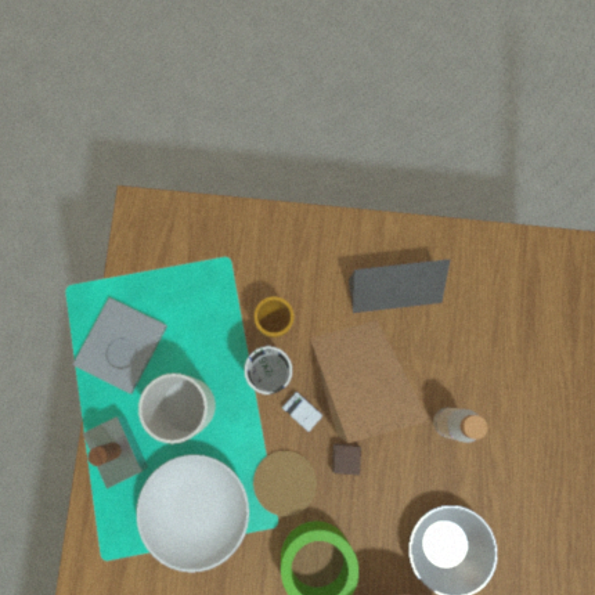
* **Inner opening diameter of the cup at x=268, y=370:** 5.6 centimetres
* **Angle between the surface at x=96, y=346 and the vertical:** 90 degrees
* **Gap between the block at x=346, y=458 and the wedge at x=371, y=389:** 1.2 centimetres
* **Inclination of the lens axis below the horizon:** 79 degrees
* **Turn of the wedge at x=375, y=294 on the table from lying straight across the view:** 7 degrees
